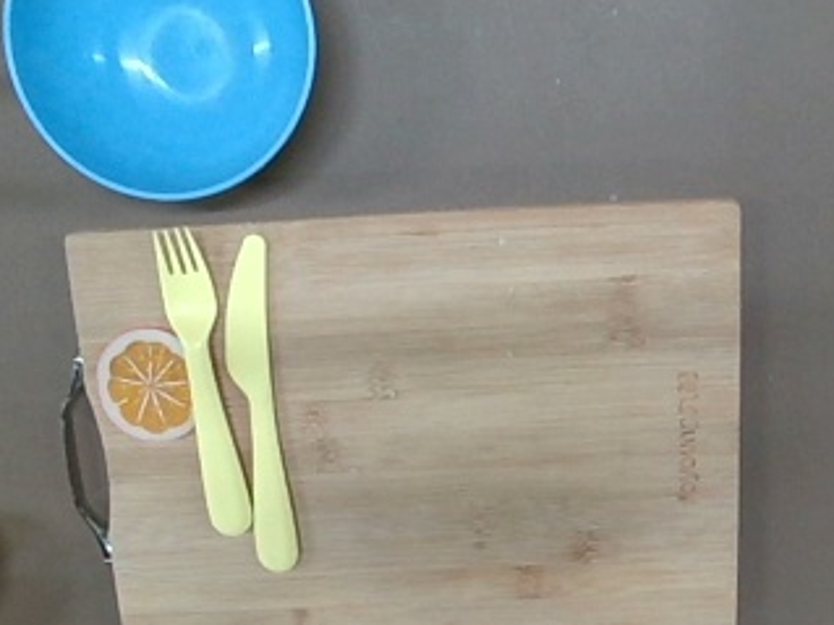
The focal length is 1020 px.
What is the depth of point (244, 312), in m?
0.499
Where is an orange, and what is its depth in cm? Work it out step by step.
Pixel: (139, 372)
Edges: (135, 330), (153, 441)
Size in the image = √((153 − 135)² + (441 − 330)²) = 112 px
Real size ≈ 5.7 cm
Depth = focal length × real size ÷ size in the image = 1020 × 5.7 ÷ 112 = 51.9 cm
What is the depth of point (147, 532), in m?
0.531
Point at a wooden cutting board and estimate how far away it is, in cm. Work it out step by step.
Pixel: (511, 383)
Edges: (104, 448), (738, 425)
Size in the image = √((738 − 104)² + (448 − 425)²) = 634 px
Real size ≈ 32.4 cm
Depth = focal length × real size ÷ size in the image = 1020 × 32.4 ÷ 634 = 52.1 cm
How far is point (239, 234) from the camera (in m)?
0.493
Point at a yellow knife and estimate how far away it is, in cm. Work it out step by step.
Pixel: (249, 281)
Edges: (240, 253), (275, 570)
Size in the image = √((275 − 240)² + (570 − 253)²) = 319 px
Real size ≈ 16.5 cm
Depth = focal length × real size ÷ size in the image = 1020 × 16.5 ÷ 319 = 52.8 cm
